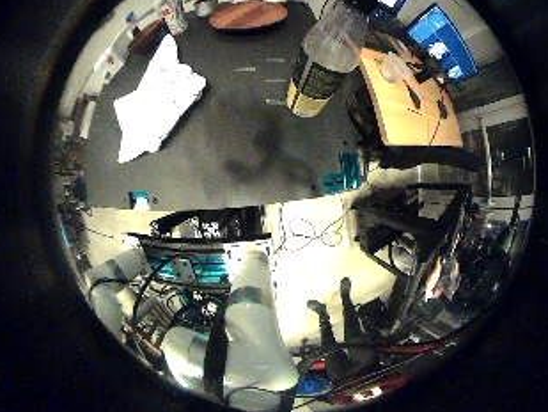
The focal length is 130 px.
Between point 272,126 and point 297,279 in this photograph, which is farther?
point 297,279

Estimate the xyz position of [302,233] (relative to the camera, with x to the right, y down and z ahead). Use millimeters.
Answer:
(257, 261, 1232)

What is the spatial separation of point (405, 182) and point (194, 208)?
6.867 feet

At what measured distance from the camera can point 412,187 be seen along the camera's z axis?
0.940 m

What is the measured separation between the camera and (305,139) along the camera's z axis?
0.248m

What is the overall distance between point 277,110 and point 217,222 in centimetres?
36.1

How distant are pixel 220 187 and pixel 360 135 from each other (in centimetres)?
136.0

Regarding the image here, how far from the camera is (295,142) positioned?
249mm

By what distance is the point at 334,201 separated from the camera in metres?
1.188

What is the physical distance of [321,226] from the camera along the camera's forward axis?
1.233 meters

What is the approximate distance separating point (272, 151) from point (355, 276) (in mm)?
1820

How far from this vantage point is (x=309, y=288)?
138.5 cm

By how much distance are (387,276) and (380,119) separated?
230.2cm

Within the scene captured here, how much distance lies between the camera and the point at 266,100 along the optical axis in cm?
22.7

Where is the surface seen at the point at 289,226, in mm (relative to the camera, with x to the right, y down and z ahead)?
(140, 186, 1206)

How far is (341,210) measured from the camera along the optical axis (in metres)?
1.212

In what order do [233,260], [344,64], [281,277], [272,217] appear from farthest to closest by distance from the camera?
[281,277]
[272,217]
[233,260]
[344,64]

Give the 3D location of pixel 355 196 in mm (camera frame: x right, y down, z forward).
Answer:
(818, -67, 1189)

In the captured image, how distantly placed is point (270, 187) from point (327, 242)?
1213 mm

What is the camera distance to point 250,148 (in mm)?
248

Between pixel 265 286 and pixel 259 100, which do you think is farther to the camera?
pixel 265 286

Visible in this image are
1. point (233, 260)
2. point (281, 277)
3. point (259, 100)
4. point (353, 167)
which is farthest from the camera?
point (281, 277)

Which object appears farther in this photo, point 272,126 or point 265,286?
point 265,286
